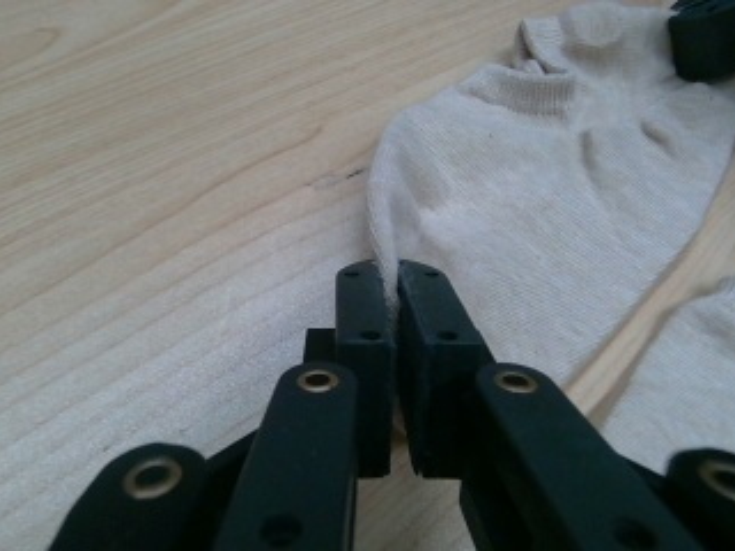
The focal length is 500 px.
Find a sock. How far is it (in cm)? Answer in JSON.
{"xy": [550, 171], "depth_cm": 14.6}
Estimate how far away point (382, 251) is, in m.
0.11
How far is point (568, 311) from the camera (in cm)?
11.1
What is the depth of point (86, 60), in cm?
16.9
